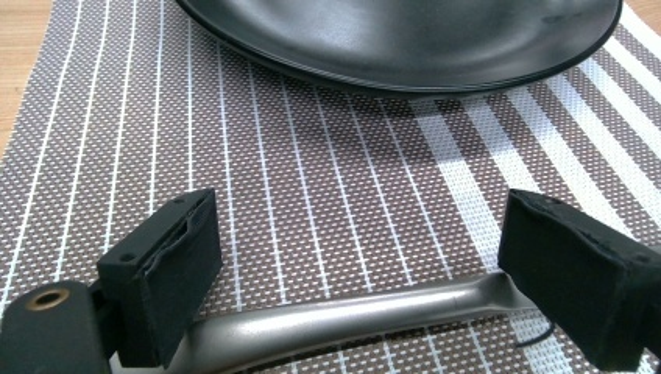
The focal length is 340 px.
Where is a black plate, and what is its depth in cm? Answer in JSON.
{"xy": [382, 47], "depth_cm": 15.1}
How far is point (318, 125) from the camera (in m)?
0.13
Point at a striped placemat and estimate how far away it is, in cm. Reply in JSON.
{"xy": [360, 183], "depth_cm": 12.0}
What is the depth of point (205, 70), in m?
0.15
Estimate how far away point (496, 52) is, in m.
0.15
